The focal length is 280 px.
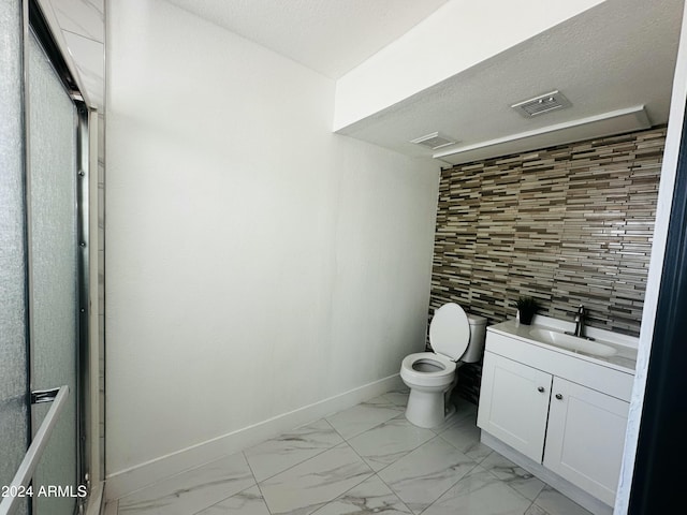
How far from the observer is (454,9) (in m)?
1.31

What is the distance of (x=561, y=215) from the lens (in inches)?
81.4

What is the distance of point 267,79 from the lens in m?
1.75

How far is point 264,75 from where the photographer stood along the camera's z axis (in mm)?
1731

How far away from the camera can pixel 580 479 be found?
5.10ft

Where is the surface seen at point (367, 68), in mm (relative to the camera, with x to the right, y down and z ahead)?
(153, -1203, 1799)

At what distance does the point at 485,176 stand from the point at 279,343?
2.22m

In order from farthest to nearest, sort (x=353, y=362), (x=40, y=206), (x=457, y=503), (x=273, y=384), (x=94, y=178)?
(x=353, y=362) → (x=273, y=384) → (x=457, y=503) → (x=94, y=178) → (x=40, y=206)

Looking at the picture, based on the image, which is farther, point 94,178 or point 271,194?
point 271,194

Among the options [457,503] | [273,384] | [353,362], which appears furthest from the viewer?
[353,362]

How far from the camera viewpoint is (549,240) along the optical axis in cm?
213

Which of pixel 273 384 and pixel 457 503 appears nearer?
pixel 457 503

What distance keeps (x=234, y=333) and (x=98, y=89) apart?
1380 mm

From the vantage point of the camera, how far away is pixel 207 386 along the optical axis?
1.69 m

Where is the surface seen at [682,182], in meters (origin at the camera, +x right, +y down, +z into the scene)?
(0.68, -0.15, 0.57)

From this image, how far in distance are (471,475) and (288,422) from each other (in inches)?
48.8

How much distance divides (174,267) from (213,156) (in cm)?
66

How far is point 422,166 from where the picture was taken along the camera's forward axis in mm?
2723

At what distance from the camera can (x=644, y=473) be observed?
1.91 ft

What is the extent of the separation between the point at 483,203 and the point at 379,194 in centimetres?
94

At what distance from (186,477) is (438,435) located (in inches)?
66.4

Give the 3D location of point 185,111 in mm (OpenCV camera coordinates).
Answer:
(-839, -776, 1501)
